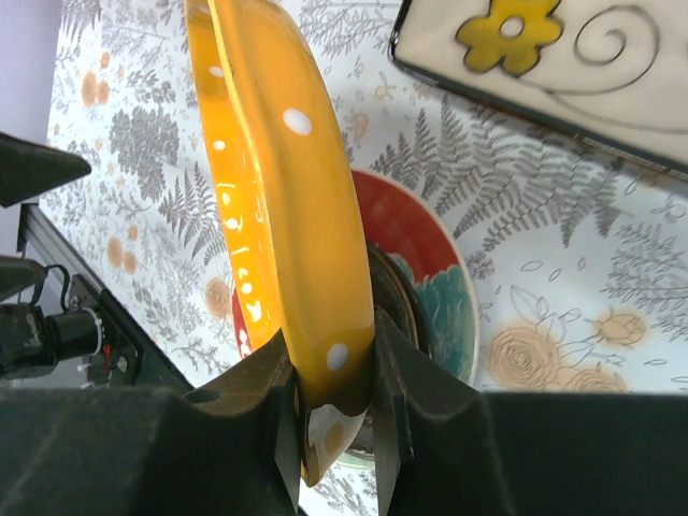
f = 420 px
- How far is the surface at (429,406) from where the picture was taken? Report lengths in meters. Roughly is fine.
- approximately 0.07 meters
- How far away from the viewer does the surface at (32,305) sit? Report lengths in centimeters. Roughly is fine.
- approximately 51 centimeters
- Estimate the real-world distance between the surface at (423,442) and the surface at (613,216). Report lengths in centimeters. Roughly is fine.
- approximately 22 centimeters
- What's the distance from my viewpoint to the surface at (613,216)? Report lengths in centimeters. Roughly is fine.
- approximately 22 centimeters
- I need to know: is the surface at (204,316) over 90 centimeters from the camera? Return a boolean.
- false
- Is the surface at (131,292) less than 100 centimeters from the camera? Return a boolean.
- true
